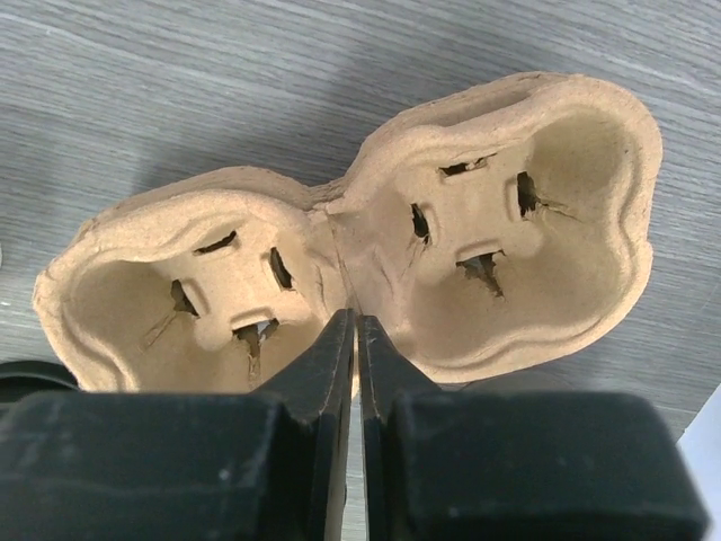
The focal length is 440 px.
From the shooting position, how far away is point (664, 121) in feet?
0.68

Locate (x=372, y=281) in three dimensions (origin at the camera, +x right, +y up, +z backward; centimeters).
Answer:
(0.3, -0.4, -14.1)

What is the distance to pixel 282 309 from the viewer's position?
0.606ft

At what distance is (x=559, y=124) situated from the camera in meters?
0.14

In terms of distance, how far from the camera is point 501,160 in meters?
0.17

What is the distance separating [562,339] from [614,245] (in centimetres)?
4.0

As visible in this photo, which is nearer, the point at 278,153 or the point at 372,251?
the point at 372,251

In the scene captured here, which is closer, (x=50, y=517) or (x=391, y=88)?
(x=50, y=517)

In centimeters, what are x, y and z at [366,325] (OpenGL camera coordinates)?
(0.1, -1.6, -12.5)

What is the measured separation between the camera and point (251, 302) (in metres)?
0.18

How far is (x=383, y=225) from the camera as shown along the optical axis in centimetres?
14.6

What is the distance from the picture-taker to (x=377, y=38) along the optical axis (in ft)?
0.60

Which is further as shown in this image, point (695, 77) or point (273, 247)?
point (695, 77)

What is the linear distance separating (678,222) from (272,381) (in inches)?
9.41

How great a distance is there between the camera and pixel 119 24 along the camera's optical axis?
0.562 ft

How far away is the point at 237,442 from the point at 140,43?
0.19 metres

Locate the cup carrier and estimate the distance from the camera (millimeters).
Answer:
[530,248], 185 millimeters

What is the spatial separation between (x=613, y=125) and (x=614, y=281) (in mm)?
58
